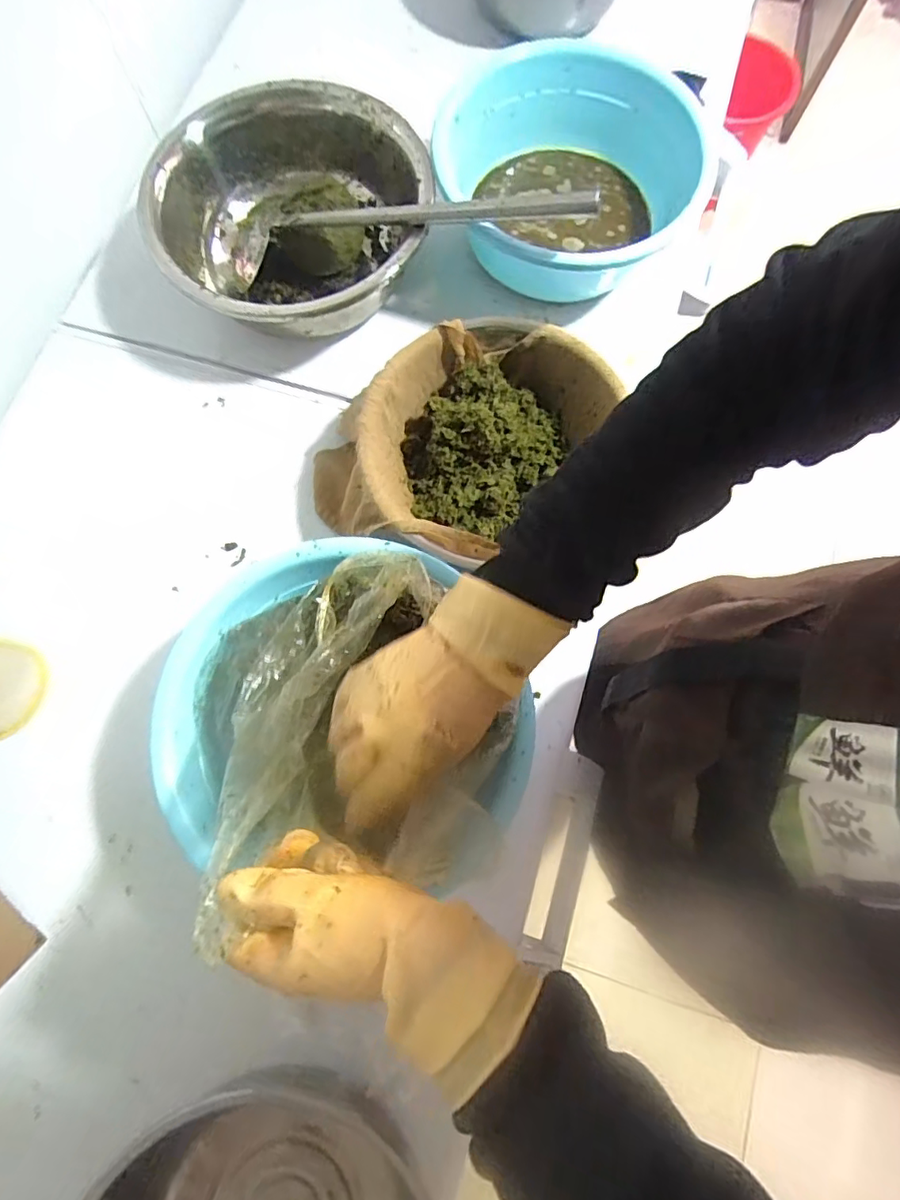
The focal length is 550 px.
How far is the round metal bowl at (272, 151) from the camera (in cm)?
69.9
